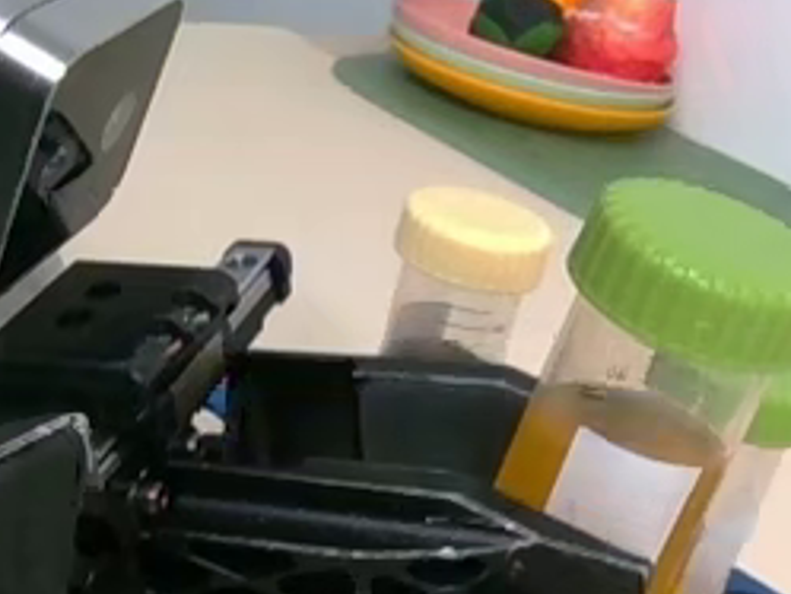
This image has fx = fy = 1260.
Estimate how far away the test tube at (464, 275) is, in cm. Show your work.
True span ≈ 2.9 cm
Edges: (401, 268), (536, 284)
Apparent span = √((536 − 401)² + (284 − 268)²) = 136 px
Distance from the camera = focal length × true span / apparent span = 1260 × 2.9 / 136 = 26.9 cm
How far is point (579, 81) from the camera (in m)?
0.759
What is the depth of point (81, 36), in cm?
15.5
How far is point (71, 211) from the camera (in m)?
0.184
